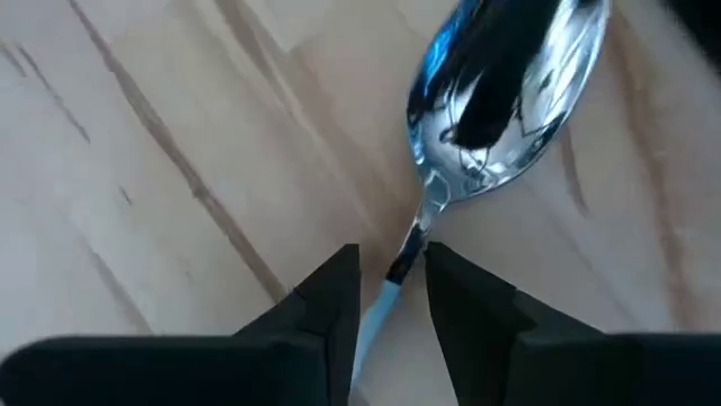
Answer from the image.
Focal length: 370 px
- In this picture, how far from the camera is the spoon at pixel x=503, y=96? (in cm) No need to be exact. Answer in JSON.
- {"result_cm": 10}
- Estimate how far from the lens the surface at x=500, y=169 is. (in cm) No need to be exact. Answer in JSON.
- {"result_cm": 10}
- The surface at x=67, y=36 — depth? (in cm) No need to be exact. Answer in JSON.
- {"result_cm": 13}
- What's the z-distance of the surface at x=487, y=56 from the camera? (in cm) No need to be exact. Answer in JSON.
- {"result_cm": 10}
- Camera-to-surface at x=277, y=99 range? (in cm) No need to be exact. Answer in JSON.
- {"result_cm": 12}
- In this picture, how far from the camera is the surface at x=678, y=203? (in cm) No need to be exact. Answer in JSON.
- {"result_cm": 11}
